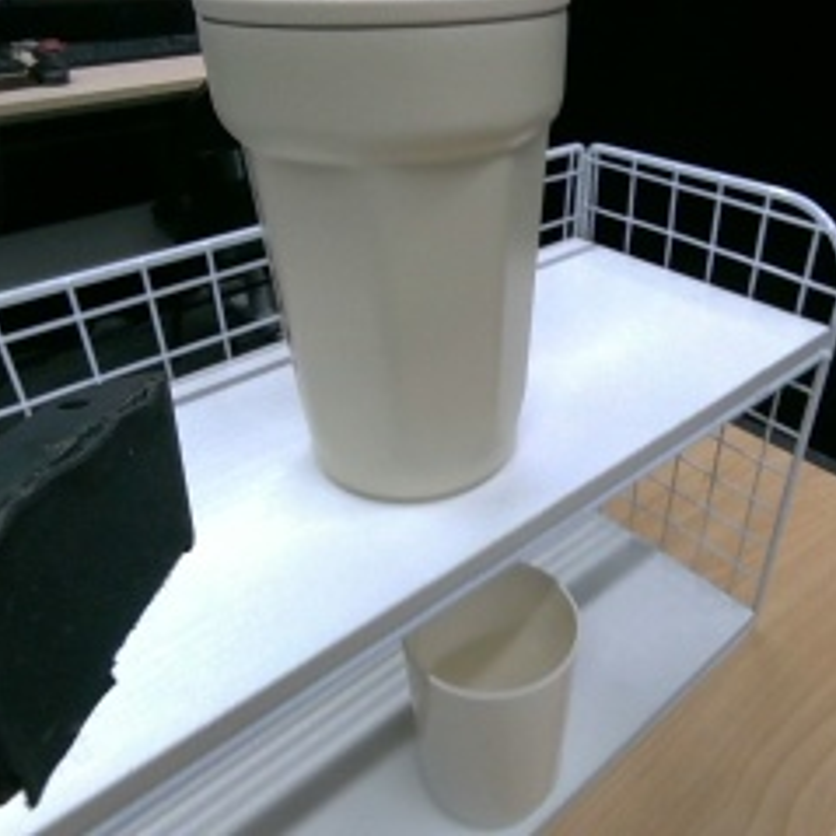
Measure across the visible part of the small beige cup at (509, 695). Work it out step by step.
True span ≈ 6.1 cm
Opposite edges: (415, 708), (568, 688)
Apparent span = √((568 − 415)² + (708 − 688)²) = 154 px
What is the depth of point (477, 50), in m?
0.159
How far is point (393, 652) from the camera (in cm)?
41.4
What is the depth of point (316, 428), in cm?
23.2
